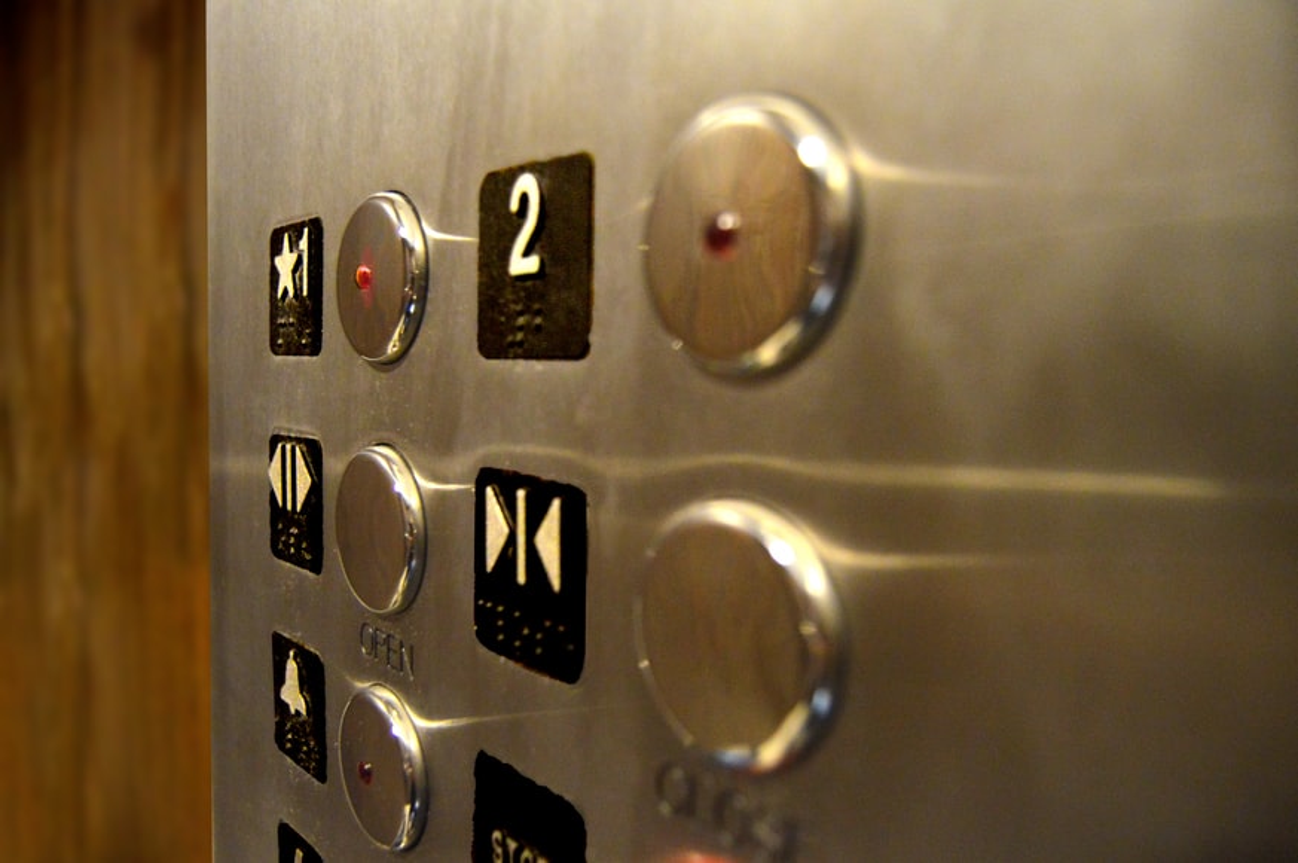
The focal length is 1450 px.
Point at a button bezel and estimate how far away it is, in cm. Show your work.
Position in the image: (822, 216)
Edges: (739, 374), (796, 100)
Apparent size = √((796 - 739)² + (374 - 100)²) = 280 px
Real size ≈ 3.1 cm
Distance = focal length · real size / apparent size = 1450 · 3.1 / 280 = 16.1 cm
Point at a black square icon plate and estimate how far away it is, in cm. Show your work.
Position in the image: (531, 572)
Edges: (518, 473), (546, 676)
Apparent size = √((546 - 518)² + (676 - 473)²) = 205 px
Real size ≈ 2.9 cm
Distance = focal length · real size / apparent size = 1450 · 2.9 / 205 = 20.5 cm
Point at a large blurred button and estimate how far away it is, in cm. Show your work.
Position in the image: (753, 232)
Edges: (729, 372), (773, 98)
Apparent size = √((773 - 729)² + (372 - 98)²) = 278 px
Real size ≈ 3.2 cm
Distance = focal length · real size / apparent size = 1450 · 3.2 / 278 = 16.7 cm
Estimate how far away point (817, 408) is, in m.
0.162
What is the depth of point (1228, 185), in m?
0.135
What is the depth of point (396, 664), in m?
0.239
